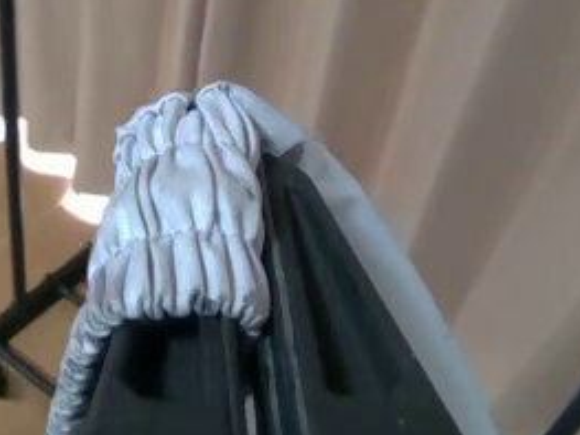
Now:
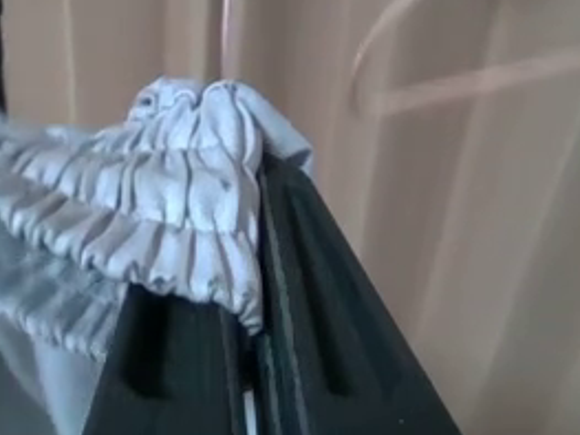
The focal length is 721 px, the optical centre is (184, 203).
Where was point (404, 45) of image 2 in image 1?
out of view
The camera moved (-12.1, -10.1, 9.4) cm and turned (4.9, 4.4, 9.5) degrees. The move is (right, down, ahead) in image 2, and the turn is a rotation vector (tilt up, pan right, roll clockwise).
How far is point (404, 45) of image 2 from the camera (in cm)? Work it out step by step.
Same point in image 1: out of view, so can't triangulate
Depth ~ 70.1 cm
